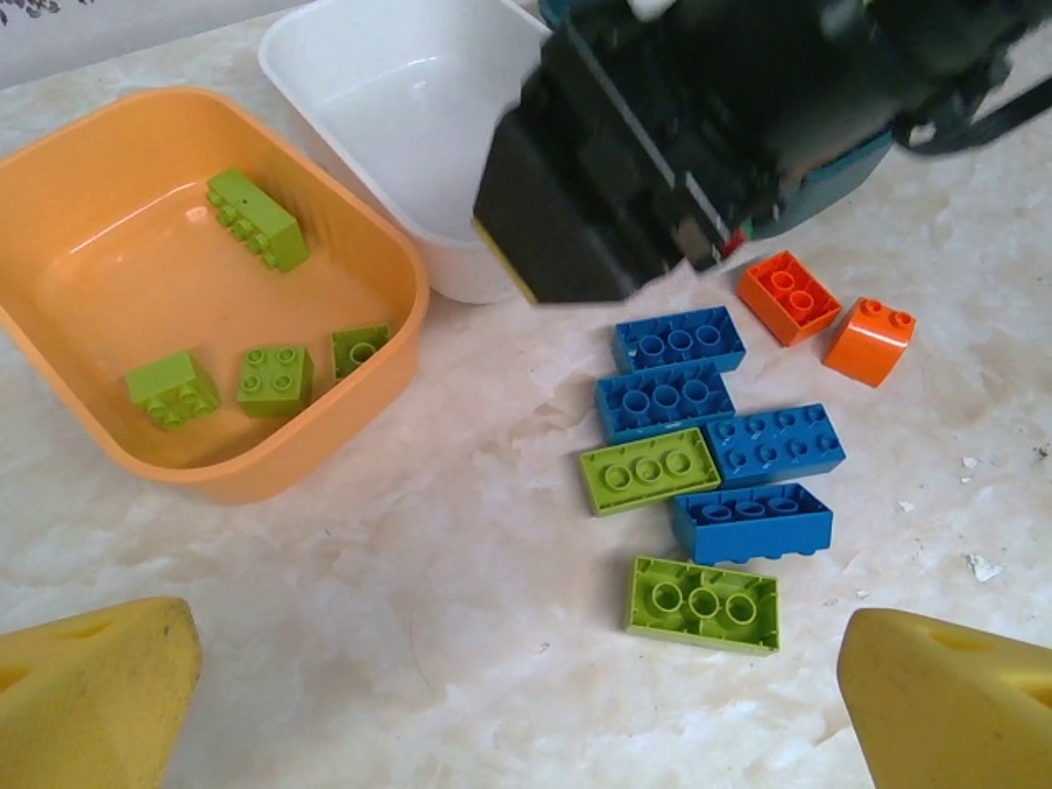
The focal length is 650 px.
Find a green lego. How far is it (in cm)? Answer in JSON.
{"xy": [687, 604], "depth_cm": 28.1}
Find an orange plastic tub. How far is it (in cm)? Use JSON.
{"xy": [122, 272], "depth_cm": 38.3}
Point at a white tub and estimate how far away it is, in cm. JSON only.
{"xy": [400, 86], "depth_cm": 46.3}
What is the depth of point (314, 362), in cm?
35.6
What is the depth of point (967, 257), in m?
0.404
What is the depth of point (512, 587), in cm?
30.2
